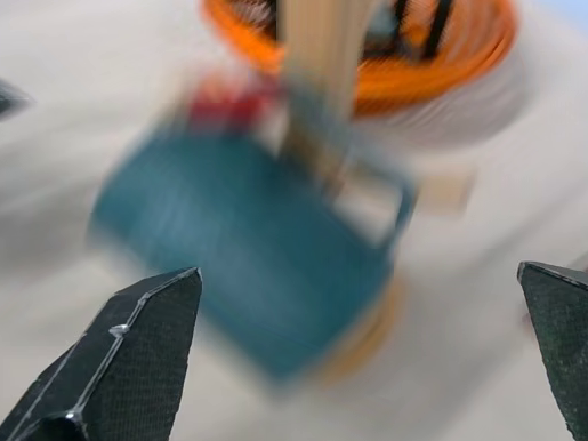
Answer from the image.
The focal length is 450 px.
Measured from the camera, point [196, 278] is 10.0cm away.
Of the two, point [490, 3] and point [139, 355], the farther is point [490, 3].
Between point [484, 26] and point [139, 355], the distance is 36.7cm.
